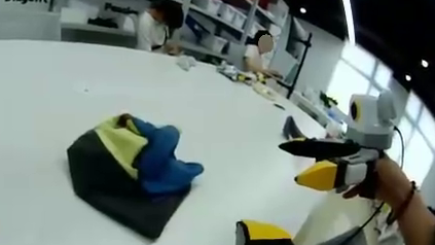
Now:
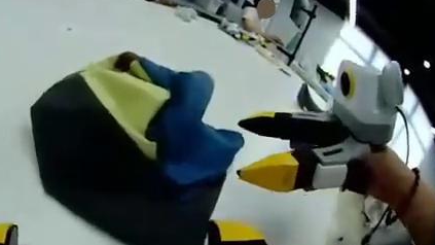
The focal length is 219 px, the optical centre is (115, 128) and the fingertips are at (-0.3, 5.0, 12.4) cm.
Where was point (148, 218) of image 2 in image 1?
[132, 210]
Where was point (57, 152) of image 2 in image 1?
[83, 175]
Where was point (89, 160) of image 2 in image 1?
[101, 178]
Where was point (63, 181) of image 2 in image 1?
[86, 190]
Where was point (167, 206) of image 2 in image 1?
[144, 204]
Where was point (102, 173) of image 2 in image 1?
[107, 186]
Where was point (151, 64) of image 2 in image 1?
[140, 121]
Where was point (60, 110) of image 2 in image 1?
[85, 152]
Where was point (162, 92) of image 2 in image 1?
[143, 140]
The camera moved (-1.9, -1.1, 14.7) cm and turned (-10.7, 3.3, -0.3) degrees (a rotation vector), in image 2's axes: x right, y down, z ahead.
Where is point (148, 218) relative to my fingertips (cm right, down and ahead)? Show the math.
Match in image 1: (132, 210)
Lens distortion: small
With the camera's turn undone = (132, 210) rotated by (10.7, -3.3, 0.3) degrees = (118, 166)
Shift in y = 166 − 218 = -52 px
Pixels from centre = 166 − 128 = 38 px
Depth = (focal length × move down − pixels from centre × move ahead) / shift = (219 × (-1.1) − 38 × 14.7) / (-52) = (-240.9 − 558.6) / (-52) = -799.5 / (-52) = 15.4 cm
Right of the camera ≈ 2.5 cm
Down from the camera ≈ 6.8 cm
From the fingertips = (right, down, depth) − fingertips = (2.5, 6.8, 15.4) − (-0.3, 5.0, 12.4) = (2.8, 1.8, 3.0) cm
Between the fingers? no
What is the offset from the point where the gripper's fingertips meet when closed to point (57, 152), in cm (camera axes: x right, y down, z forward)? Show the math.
Match in image 1: (83, 175)
Lens distortion: too large to triangulate
Depth ≈ 16.7 cm
Right of the camera ≈ -4.6 cm
Down from the camera ≈ 1.9 cm
From the fingertips = (right, down, depth) − fingertips = (-4.6, 1.9, 16.7) − (-0.3, 5.0, 12.4) = (-4.3, -3.1, 4.3) cm
Between the fingers? no
